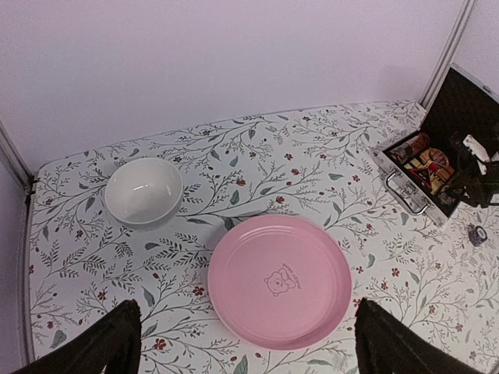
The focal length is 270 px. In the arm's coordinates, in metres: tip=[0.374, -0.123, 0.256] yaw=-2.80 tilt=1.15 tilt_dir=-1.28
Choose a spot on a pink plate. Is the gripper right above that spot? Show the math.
Pink plate: pixel (279, 280)
Going straight down, the gripper lands at: (227, 354)
Error right in the image ≈ 0.070 m
Error up in the image ≈ 0.101 m
Image right, in the arm's axes = (cos(yaw), sin(yaw)) = (cos(-2.80), sin(-2.80)) = (-0.942, -0.335)
Image up, in the arm's axes = (-sin(yaw), cos(yaw)) = (0.335, -0.942)
Move = error right × image right + error up × image up = 0.070 × (-0.942, -0.335) + 0.101 × (0.335, -0.942) = (-0.032, -0.119) m
Goal = tip + move = (0.374, -0.123) + (-0.032, -0.119) = (0.342, -0.242) m
Distance to move = √((-0.032)² + (-0.119)²) = 0.123 m
Lined up (within 0.02 m)? 0.123 ≥ 0.02, so no
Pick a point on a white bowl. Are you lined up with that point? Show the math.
White bowl: pixel (143, 194)
Going straight down, the gripper lands at: (227, 354)
Error right in the image ≈ -0.140 m
Error up in the image ≈ 0.221 m
Image right, in the arm's axes = (cos(yaw), sin(yaw)) = (cos(-2.80), sin(-2.80)) = (-0.942, -0.335)
Image up, in the arm's axes = (-sin(yaw), cos(yaw)) = (0.335, -0.942)
Move = error right × image right + error up × image up = -0.140 × (-0.942, -0.335) + 0.221 × (0.335, -0.942) = (0.206, -0.161) m
Goal = tip + move = (0.374, -0.123) + (0.206, -0.161) = (0.580, -0.284) m
Distance to move = √(0.206² + (-0.161)²) = 0.261 m
Lined up (within 0.02 m)? 0.261 ≥ 0.02, so no
